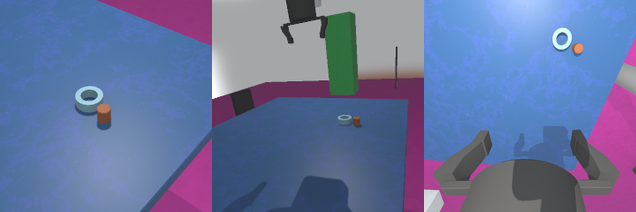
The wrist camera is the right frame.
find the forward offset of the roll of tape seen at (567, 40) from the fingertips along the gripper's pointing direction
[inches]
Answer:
11.2 inches forward.
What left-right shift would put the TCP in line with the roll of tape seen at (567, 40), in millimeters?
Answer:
Should be 87 millimeters to the right.
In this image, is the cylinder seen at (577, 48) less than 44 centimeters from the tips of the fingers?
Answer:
yes
